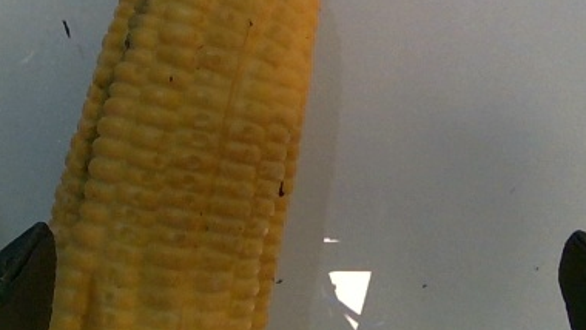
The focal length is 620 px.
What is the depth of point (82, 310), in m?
0.11
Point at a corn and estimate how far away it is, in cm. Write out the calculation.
Position in the image: (187, 182)
Edges: (68, 155), (288, 199)
Size in pixels = √((288 - 68)² + (199 - 155)²) = 224 px
Actual size ≈ 4.6 cm
Distance from the camera = focal length · actual size / size in pixels = 620 · 4.6 / 224 = 12.7 cm
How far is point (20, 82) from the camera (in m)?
0.17
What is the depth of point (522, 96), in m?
0.17
